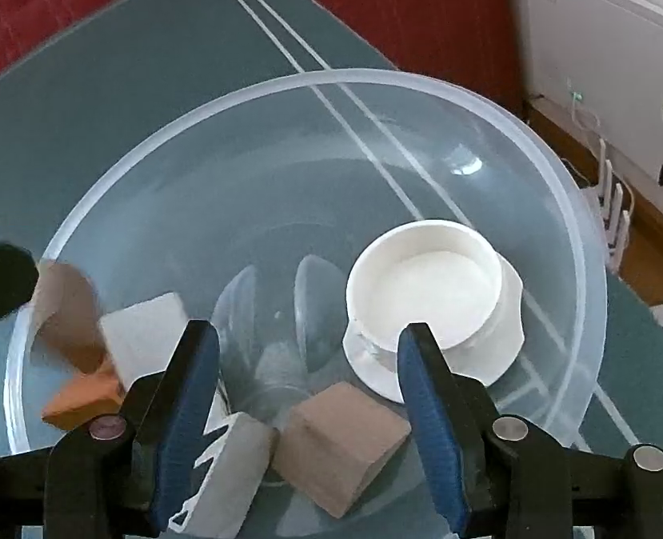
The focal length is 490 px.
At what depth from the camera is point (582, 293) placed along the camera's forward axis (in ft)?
0.45

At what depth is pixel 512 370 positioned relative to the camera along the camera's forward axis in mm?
162

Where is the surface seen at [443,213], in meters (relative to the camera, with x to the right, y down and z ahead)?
(0.048, -0.023, 0.205)

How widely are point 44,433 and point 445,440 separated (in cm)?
16.0

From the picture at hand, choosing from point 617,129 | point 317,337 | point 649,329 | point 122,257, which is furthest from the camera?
point 617,129

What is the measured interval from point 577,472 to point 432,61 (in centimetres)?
97.4

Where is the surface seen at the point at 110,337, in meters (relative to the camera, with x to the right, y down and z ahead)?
(-0.077, 0.026, 0.160)

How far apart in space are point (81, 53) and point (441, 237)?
0.52 meters

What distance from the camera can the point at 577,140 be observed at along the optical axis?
993 millimetres

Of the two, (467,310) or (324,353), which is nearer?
(467,310)

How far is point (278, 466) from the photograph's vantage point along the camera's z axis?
159mm

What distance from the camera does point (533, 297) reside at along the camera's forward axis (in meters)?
0.17

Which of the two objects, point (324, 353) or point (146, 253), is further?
point (146, 253)

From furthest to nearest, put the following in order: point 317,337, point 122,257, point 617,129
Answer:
point 617,129 > point 122,257 > point 317,337

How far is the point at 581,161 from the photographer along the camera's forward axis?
102.1 centimetres

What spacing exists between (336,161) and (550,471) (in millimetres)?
194

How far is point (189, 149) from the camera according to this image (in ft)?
0.79

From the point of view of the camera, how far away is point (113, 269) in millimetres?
226

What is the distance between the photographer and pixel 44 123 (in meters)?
0.40

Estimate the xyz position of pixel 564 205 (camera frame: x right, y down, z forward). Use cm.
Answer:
(7.9, -1.9, 15.4)

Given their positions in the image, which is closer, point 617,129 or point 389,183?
point 389,183

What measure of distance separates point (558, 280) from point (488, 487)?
0.10m
